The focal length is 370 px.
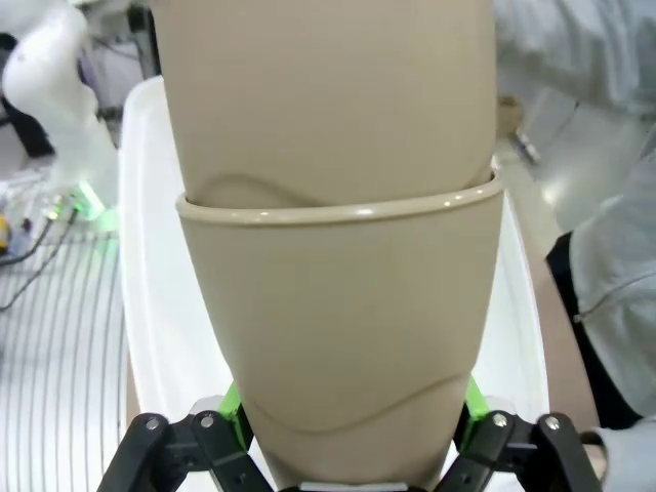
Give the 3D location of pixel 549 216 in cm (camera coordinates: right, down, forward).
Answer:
(122.2, -23.2, 177.7)

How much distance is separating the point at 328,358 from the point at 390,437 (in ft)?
0.100

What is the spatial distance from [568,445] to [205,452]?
0.309 ft

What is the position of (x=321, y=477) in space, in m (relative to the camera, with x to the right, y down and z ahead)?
(-0.002, 0.059, 0.089)

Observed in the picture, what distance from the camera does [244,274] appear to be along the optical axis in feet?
0.210

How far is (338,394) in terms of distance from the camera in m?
0.073

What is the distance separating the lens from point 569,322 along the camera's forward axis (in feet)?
1.490

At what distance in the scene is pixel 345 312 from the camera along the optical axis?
0.209 ft

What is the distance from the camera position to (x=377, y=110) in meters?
0.052

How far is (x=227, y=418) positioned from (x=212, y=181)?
69mm

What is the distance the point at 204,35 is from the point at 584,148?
2987 millimetres

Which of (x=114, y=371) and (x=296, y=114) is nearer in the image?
(x=296, y=114)

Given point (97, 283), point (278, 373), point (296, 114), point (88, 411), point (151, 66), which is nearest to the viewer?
point (296, 114)

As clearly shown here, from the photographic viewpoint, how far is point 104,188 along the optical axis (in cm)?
63.1

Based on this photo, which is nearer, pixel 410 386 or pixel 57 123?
pixel 410 386

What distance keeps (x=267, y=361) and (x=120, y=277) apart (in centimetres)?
63.6

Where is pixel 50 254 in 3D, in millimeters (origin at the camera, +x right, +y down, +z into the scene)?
(-563, -8, 602)

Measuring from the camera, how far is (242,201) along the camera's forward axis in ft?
0.198

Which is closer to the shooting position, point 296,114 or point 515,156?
point 296,114

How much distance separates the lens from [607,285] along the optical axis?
1.311ft

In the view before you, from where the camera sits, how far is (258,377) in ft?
0.254

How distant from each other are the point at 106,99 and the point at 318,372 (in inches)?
104.24

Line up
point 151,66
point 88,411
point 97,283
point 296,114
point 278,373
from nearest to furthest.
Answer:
point 296,114 < point 278,373 < point 88,411 < point 97,283 < point 151,66
